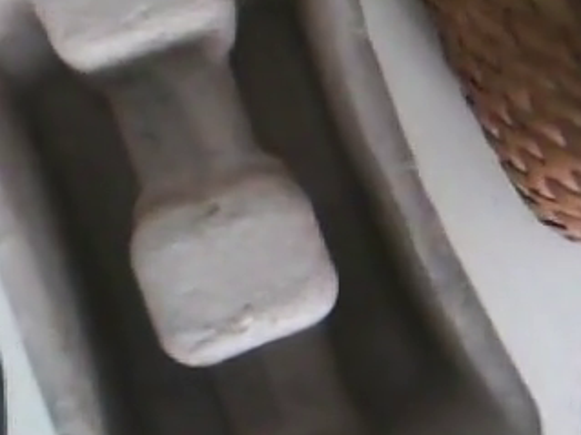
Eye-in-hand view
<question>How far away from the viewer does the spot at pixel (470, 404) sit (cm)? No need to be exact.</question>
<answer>Looks like 13 centimetres.</answer>
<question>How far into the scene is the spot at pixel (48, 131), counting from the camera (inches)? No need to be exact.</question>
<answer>It's roughly 5 inches from the lens.</answer>
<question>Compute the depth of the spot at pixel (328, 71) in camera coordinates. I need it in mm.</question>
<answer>It's about 133 millimetres away.</answer>
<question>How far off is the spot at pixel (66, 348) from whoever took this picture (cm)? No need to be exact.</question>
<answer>13 centimetres.</answer>
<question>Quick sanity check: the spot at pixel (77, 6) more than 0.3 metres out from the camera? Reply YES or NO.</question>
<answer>NO.</answer>
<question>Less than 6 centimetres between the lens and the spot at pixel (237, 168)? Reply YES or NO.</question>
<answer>NO.</answer>
